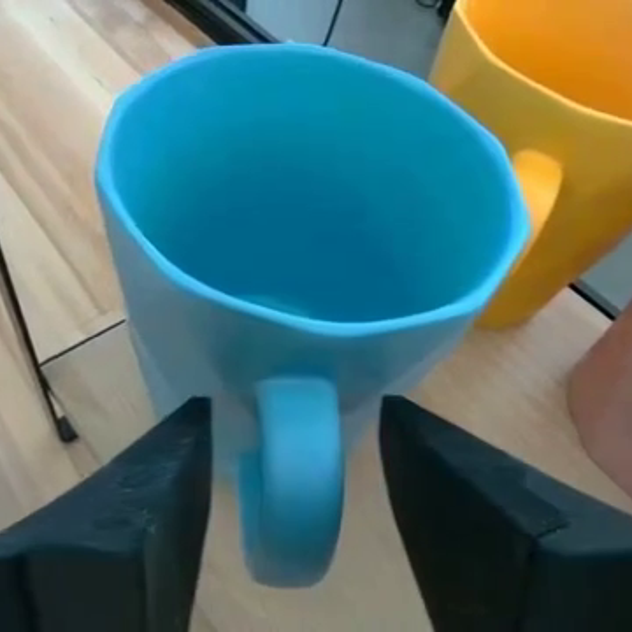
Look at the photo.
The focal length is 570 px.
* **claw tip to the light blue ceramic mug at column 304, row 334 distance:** 2.3 cm.
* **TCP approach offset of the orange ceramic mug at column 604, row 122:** 5.3 cm.
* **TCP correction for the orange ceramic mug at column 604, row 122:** 7.8 cm right, then 5.3 cm up.
